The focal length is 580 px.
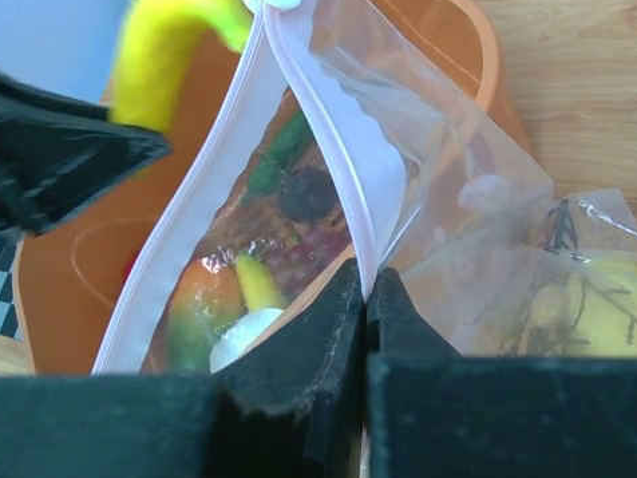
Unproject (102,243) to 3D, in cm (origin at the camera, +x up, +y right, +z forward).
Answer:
(-0.3, -18.9, 53.7)

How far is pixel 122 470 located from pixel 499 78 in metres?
0.29

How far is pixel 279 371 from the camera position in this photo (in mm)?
82

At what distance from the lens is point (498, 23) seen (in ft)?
1.66

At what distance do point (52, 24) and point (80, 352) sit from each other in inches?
23.23

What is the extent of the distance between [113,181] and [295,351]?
0.911 feet

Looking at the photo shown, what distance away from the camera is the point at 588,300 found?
0.34 meters

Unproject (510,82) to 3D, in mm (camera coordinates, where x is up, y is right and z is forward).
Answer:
(136, 168, 477)

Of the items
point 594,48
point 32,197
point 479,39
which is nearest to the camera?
point 479,39

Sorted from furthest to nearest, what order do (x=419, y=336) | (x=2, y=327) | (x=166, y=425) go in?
(x=2, y=327) > (x=419, y=336) > (x=166, y=425)

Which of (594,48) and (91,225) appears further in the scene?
(91,225)

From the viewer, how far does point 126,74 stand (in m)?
0.33

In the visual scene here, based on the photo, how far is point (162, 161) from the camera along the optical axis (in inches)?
20.79

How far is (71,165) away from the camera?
12.66 inches

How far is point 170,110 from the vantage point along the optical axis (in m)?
0.35

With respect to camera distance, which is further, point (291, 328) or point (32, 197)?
point (32, 197)

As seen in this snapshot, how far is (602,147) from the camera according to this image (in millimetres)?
410

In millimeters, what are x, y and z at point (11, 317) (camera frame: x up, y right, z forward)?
(-91, -356, 728)

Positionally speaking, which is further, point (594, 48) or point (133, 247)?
point (133, 247)

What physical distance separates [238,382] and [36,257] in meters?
0.47

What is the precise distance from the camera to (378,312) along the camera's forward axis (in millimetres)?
107

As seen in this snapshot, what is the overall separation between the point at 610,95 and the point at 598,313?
7.51 inches

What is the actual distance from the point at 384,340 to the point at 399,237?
64 mm
